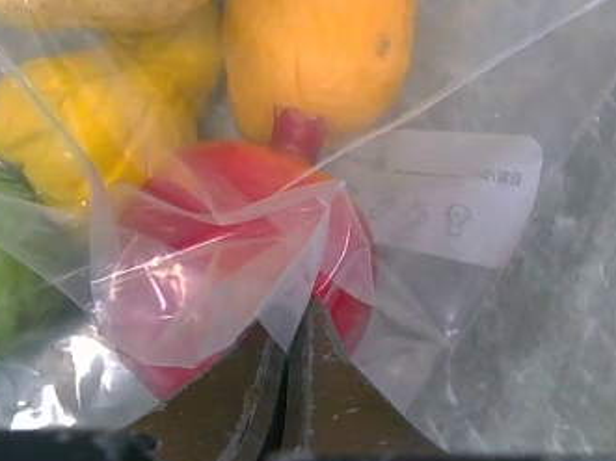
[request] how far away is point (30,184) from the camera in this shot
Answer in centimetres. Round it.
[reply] 21
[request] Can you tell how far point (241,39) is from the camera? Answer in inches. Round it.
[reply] 8
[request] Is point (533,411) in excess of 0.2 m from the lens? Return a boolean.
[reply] True
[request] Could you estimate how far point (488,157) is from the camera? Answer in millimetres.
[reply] 265
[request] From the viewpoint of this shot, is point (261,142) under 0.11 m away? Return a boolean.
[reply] False
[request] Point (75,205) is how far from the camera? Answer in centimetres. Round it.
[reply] 20
